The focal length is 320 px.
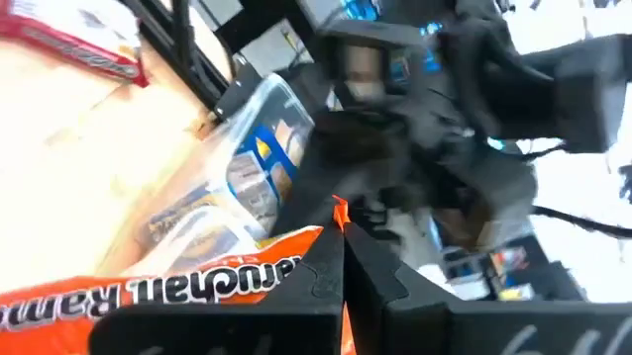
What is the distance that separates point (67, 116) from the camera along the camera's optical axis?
31.8cm

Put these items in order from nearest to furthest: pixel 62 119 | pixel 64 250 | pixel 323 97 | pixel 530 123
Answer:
pixel 530 123, pixel 64 250, pixel 62 119, pixel 323 97

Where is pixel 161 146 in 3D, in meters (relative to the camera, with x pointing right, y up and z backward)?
(-0.197, 0.039, -0.407)

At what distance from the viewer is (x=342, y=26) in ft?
0.519

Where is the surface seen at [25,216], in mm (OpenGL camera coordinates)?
(-237, -32, -257)

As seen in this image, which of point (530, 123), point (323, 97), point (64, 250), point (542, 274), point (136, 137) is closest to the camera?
point (530, 123)

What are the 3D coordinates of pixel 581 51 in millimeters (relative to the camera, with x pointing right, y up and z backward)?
(140, 66, -169)

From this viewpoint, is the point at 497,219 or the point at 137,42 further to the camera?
the point at 137,42

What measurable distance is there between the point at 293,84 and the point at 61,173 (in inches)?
11.81

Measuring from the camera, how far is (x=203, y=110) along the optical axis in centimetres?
50.6

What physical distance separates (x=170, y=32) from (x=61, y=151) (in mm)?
257

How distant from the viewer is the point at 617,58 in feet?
0.542

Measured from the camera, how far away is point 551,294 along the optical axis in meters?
2.499

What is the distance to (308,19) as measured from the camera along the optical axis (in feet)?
2.546

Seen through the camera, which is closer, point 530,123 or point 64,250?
point 530,123

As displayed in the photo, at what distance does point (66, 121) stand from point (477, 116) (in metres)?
0.369

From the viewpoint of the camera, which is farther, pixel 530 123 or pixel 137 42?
pixel 137 42

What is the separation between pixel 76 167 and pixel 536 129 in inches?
14.96

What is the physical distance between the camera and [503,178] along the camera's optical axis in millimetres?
179

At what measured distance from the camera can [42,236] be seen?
0.857ft

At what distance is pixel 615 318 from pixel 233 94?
57.2 cm

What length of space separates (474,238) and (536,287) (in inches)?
121.81

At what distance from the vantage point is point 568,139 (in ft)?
0.578
